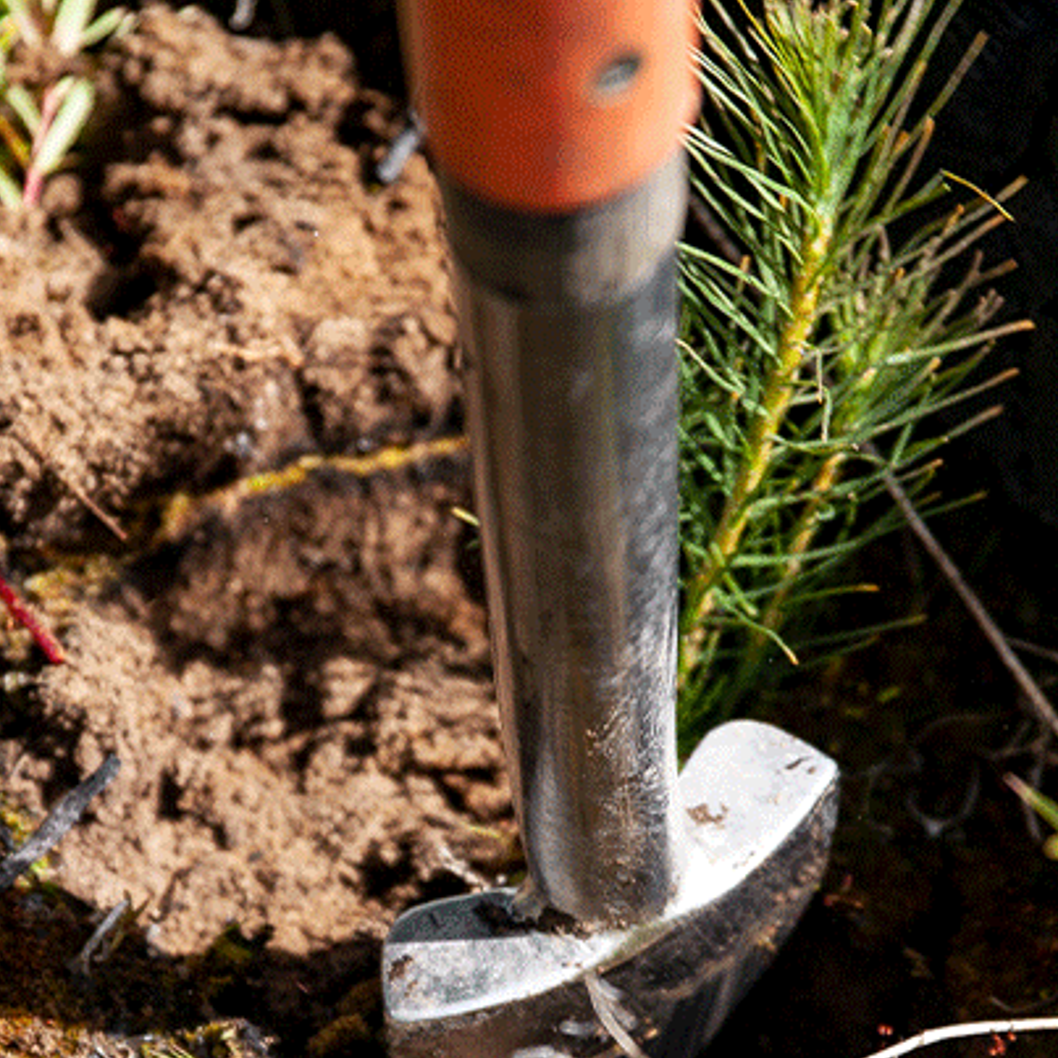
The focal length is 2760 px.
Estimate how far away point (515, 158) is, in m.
0.403
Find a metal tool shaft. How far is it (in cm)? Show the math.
Pixel: (581, 531)
Edges: (565, 216), (602, 925)
Span in the image = sqrt((602 - 565)**2 + (925 - 216)**2) = 710 px
True span ~ 12.1 cm
Depth = focal length * true span / span in the image = 2760 * 12.1 / 710 = 47.0 cm
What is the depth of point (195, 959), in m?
0.617
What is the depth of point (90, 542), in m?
0.671
